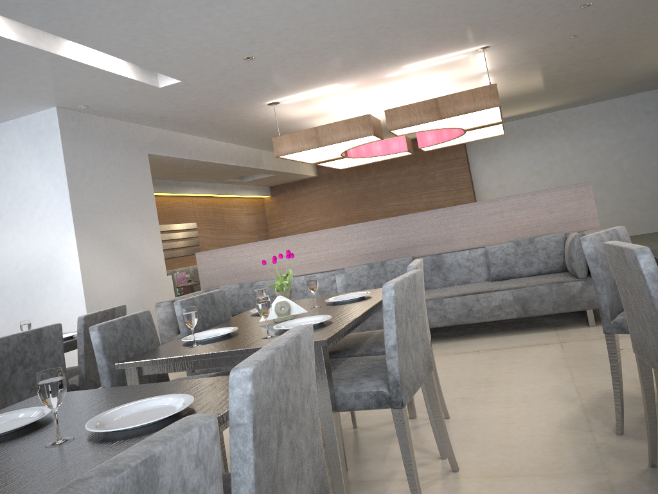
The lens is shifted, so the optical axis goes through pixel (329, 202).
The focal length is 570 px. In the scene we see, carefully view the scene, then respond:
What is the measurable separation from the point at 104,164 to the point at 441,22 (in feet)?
11.2

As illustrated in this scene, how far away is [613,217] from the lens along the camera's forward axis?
10.4m

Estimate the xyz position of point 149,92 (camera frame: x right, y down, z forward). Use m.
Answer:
(-1.63, -0.99, 5.15)

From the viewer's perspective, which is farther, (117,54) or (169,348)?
(117,54)

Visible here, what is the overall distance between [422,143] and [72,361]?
4961 millimetres

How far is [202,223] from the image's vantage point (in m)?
9.52

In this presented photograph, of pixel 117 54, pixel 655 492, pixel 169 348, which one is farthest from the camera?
pixel 117 54

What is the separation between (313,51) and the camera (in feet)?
15.8

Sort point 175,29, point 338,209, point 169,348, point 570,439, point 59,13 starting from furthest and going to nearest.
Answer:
point 338,209 → point 175,29 → point 59,13 → point 570,439 → point 169,348

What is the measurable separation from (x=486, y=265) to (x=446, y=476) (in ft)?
9.34

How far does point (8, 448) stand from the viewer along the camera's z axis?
1.12 metres

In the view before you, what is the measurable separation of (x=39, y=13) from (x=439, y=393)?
3.03 meters

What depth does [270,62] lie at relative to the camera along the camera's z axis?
4.90 meters

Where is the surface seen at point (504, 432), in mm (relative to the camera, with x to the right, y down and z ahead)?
(738, 966, 2384)

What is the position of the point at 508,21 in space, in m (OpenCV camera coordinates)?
(1.56, -1.57, 4.94)

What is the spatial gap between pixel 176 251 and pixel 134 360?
22.6 feet

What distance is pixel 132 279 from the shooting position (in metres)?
5.64

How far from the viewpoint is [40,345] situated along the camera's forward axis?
251 cm

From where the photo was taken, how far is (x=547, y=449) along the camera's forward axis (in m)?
2.15

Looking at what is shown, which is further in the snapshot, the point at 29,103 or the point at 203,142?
the point at 203,142

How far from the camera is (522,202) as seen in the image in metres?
4.83

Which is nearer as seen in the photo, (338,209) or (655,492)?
(655,492)

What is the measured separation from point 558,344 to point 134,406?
3098 millimetres
